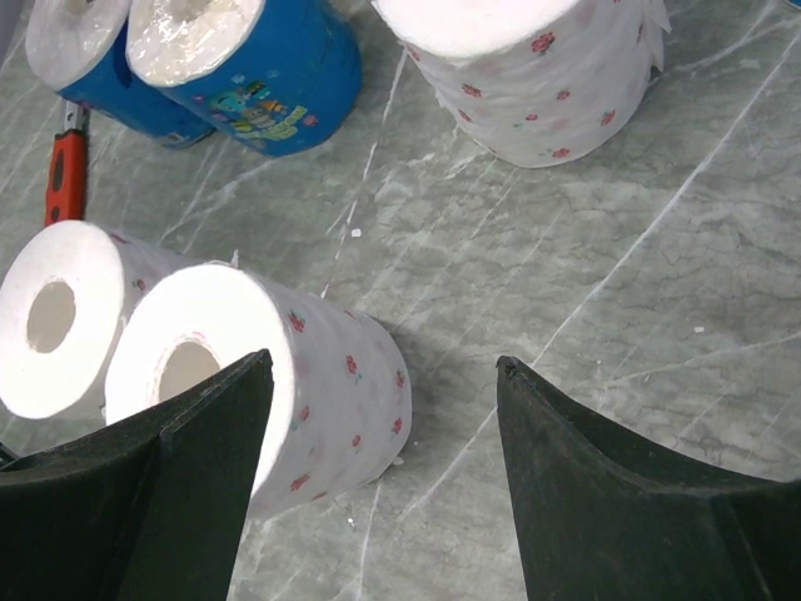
Suppose a robot labels objects in order along a horizontal pass, and the orange tool handle gets a later label than the blue roll at x=253, y=61. Did it start at the right or left? Right.
Wedging a spacer between the orange tool handle and the blue roll at x=253, y=61, should it be placed just right or left of the orange tool handle in the image? Right.
Which has less clearance from the photo's top edge, the orange tool handle or the blue roll at x=253, y=61? The blue roll.
If the camera moved only as far as the orange tool handle is away, would it still fall short of the blue roll at x=253, y=61? No.
Moving at the same steady speed straight from the camera, which could the gripper reach last, the red-dotted white roll at x=533, y=65 or the orange tool handle? The orange tool handle.
